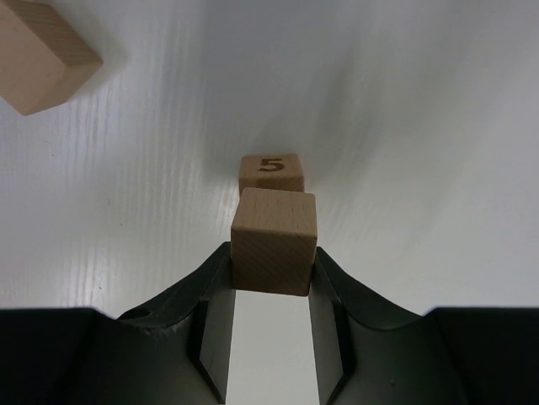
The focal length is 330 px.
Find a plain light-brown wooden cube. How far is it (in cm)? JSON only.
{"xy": [274, 235], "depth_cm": 11.7}
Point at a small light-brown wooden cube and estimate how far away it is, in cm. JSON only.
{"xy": [275, 172], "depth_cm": 15.0}
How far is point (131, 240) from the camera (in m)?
0.193
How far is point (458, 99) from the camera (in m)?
0.162
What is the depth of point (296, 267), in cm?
12.3
